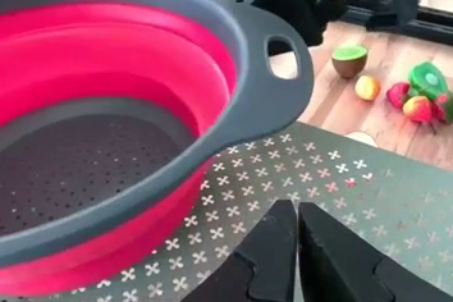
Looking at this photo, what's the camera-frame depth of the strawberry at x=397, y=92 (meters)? It's about 0.508 m away.
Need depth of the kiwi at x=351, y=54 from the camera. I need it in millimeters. Estimated at 553 mm.
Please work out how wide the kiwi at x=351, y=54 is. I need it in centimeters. 4.2 cm or so.
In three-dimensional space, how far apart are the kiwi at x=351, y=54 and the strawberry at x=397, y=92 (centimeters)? About 8.6 cm apart.
